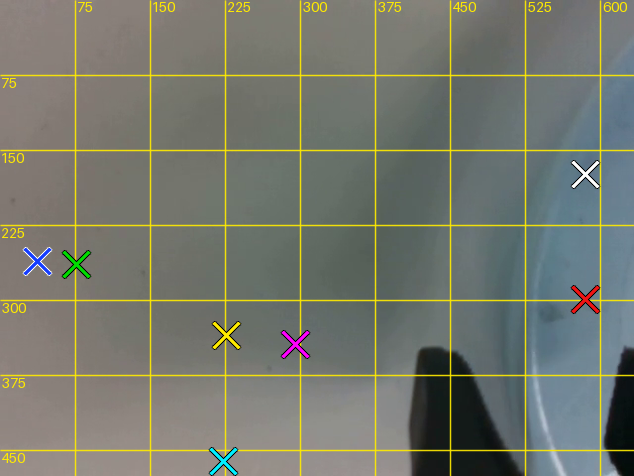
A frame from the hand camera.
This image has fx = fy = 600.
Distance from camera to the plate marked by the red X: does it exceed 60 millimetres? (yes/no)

Yes.

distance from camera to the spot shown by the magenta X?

I'd say 132 millimetres.

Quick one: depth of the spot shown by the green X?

Estimated at 124 millimetres.

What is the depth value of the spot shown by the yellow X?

Somewhere near 130 millimetres.

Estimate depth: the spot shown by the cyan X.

It's about 132 millimetres away.

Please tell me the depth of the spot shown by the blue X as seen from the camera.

It's about 123 millimetres away.

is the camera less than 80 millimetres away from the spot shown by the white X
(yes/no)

No.

